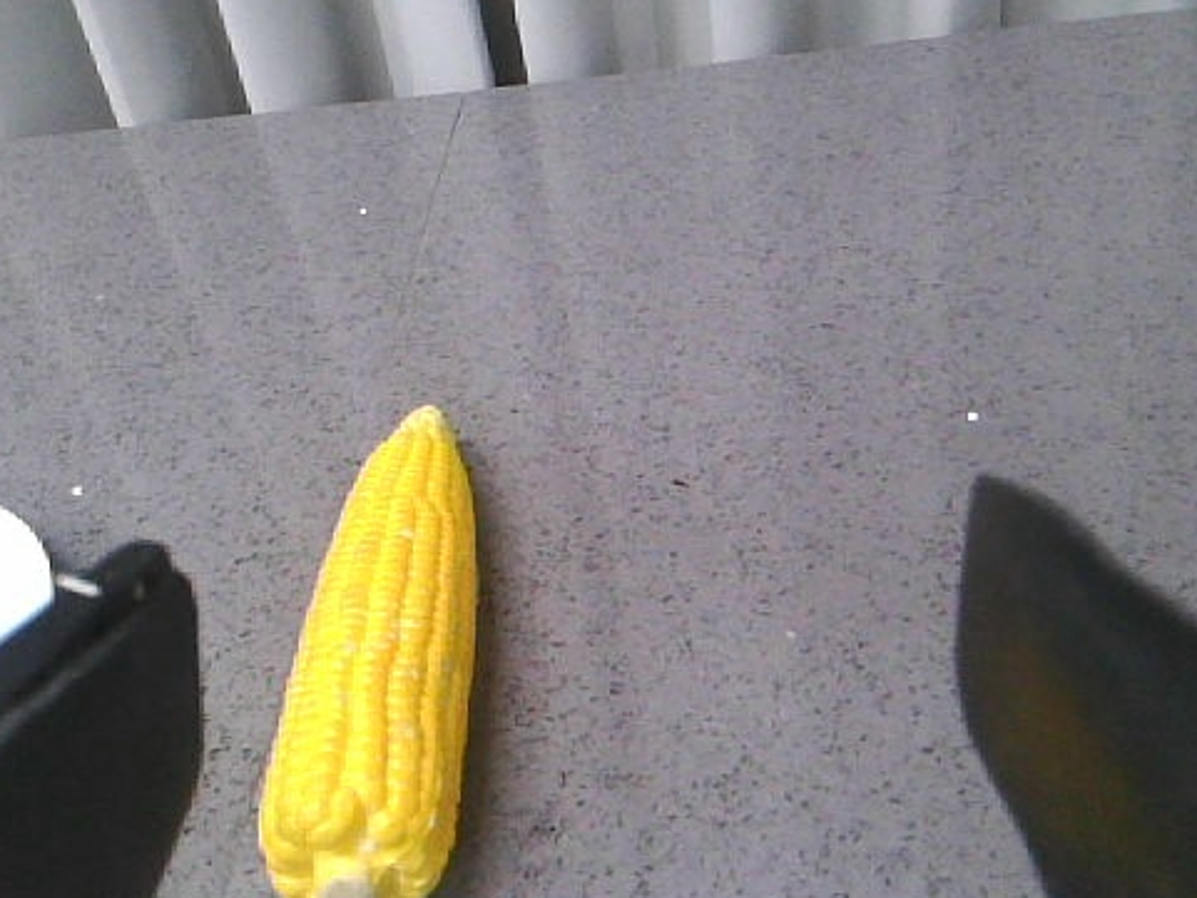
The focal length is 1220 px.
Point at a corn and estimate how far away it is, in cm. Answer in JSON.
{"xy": [379, 680], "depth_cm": 31.4}
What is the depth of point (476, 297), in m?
0.551
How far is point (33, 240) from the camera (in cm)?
66.0
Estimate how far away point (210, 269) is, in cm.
60.7
